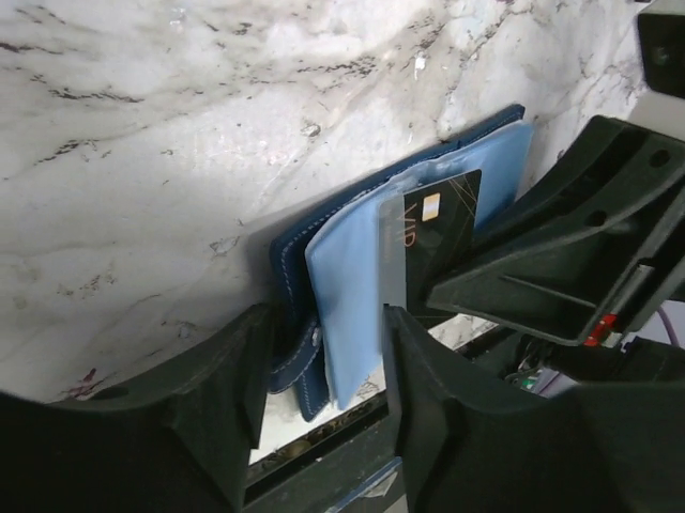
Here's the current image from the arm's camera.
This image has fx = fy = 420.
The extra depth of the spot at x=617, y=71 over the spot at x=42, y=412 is 24.2 centimeters.
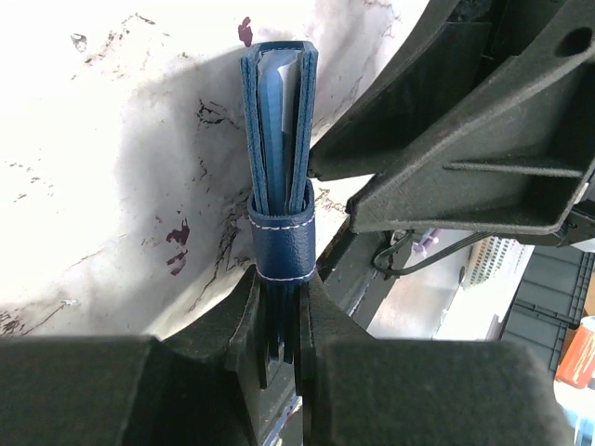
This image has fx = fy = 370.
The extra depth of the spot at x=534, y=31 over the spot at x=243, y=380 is 6.8 centimeters.
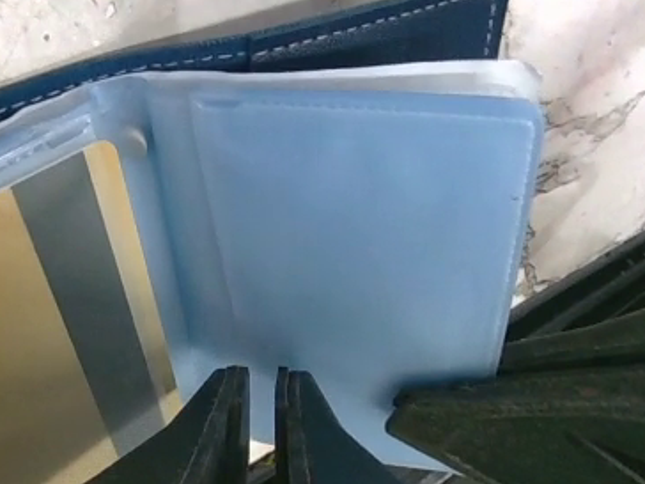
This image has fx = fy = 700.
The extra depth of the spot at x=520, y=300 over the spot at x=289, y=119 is 17.1 centimeters.
